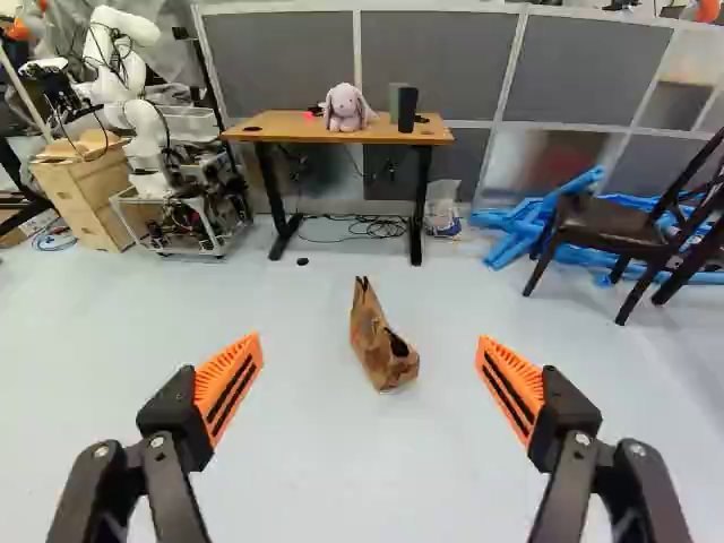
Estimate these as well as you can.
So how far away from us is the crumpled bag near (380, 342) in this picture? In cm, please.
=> 94.0 cm
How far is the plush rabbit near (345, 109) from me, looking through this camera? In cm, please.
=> 116.5 cm
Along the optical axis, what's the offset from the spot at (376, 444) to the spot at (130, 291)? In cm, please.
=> 52.5 cm
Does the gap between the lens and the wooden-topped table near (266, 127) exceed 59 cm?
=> yes
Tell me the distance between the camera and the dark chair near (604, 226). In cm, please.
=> 114.0 cm
